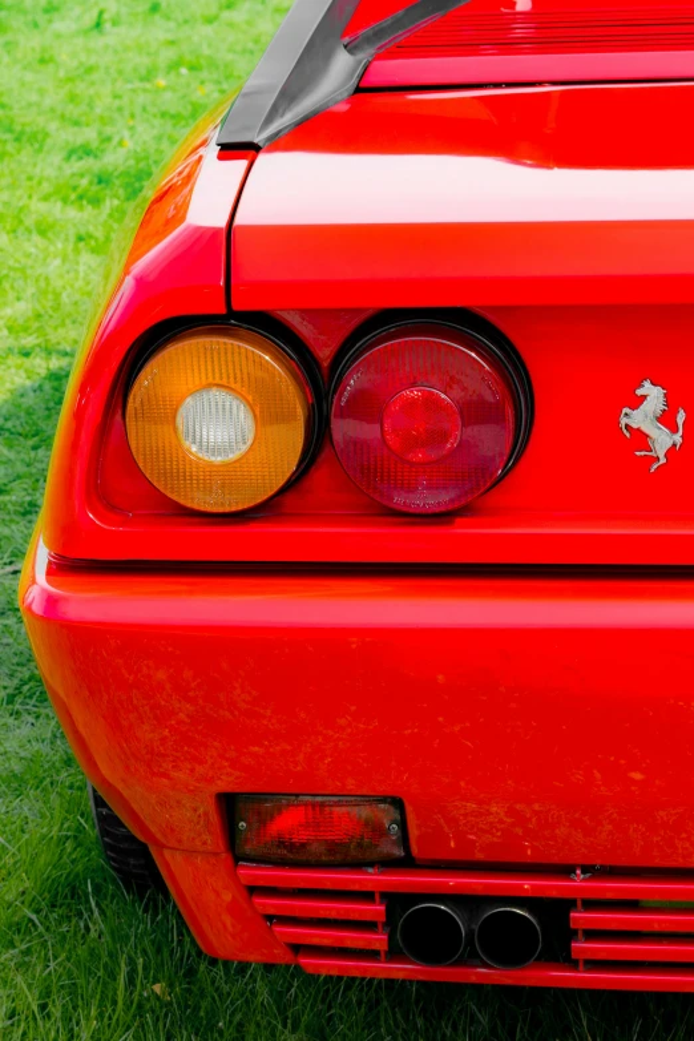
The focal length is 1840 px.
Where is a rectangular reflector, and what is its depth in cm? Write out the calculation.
Position in the image: (318, 828)
Opposite edges: (234, 827), (403, 830)
Span in pixels = sqrt((403 - 234)**2 + (830 - 827)**2) = 169 px
Real span ~ 19.9 cm
Depth = focal length * real span / span in pixels = 1840 * 19.9 / 169 = 216.7 cm
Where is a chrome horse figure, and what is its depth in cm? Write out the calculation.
Position in the image: (652, 423)
Opposite edges: (641, 384), (665, 462)
Span in pixels = sqrt((665 - 641)**2 + (462 - 384)**2) = 82 px
Real span ~ 8.7 cm
Depth = focal length * real span / span in pixels = 1840 * 8.7 / 82 = 195.2 cm
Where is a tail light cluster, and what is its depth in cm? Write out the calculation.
Position in the image: (376, 418)
Opposite edges: (125, 418), (528, 414)
Span in pixels = sqrt((528 - 125)**2 + (418 - 414)**2) = 403 px
Real span ~ 44.1 cm
Depth = focal length * real span / span in pixels = 1840 * 44.1 / 403 = 201.3 cm
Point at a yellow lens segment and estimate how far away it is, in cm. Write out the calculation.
Position in the image: (218, 419)
Opposite edges: (192, 507), (245, 330)
Span in pixels = sqrt((245 - 192)**2 + (507 - 330)**2) = 185 px
Real span ~ 20.3 cm
Depth = focal length * real span / span in pixels = 1840 * 20.3 / 185 = 201.9 cm
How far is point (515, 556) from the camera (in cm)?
202.4
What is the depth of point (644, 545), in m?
2.01
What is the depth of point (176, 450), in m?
2.04
